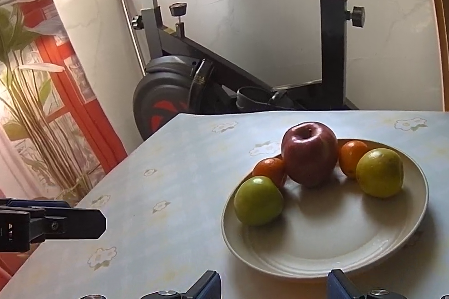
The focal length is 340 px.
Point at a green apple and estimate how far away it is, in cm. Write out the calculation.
Pixel: (257, 198)
Edges: (236, 216), (276, 187)
Size in the image = sqrt((276 - 236)**2 + (216 - 187)**2) = 49 px
True size ~ 4.7 cm
Depth = focal length * true size / size in the image = 340 * 4.7 / 49 = 32.6 cm
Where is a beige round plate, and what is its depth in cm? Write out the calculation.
Pixel: (330, 225)
Edges: (229, 248), (427, 185)
Size in the image = sqrt((427 - 229)**2 + (248 - 185)**2) = 208 px
True size ~ 18.6 cm
Depth = focal length * true size / size in the image = 340 * 18.6 / 208 = 30.4 cm
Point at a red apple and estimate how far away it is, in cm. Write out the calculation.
Pixel: (308, 144)
Edges: (309, 122), (309, 186)
Size in the image = 186 - 122 = 64 px
True size ~ 6.7 cm
Depth = focal length * true size / size in the image = 340 * 6.7 / 64 = 35.6 cm
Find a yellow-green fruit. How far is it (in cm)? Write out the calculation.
Pixel: (378, 172)
Edges: (379, 148), (379, 197)
Size in the image = 197 - 148 = 49 px
True size ~ 4.6 cm
Depth = focal length * true size / size in the image = 340 * 4.6 / 49 = 31.9 cm
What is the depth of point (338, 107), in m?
0.882
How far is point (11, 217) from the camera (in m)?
0.123
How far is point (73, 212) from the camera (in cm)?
18.0
